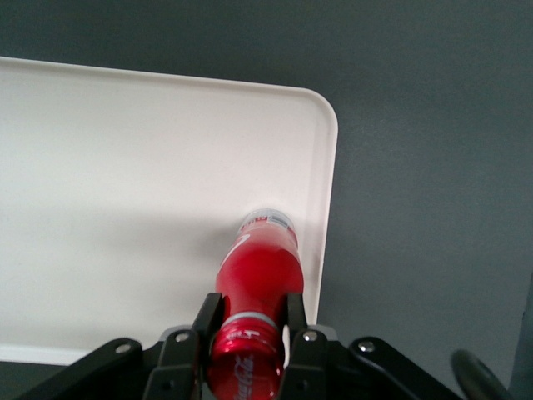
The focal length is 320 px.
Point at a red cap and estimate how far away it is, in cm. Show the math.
Position in the image: (245, 370)
Edge pixels: (211, 358), (283, 358)
Size in the image = 283 - 211 = 72 px
True size ≈ 2.6 cm
Distance from the camera = focal length · true size / size in the image = 320 · 2.6 / 72 = 11.6 cm
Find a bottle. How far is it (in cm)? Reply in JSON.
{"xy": [260, 271], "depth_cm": 15.5}
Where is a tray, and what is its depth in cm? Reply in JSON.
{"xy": [134, 172], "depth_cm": 28.1}
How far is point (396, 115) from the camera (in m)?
0.284
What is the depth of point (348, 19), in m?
0.276
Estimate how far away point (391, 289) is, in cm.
29.8
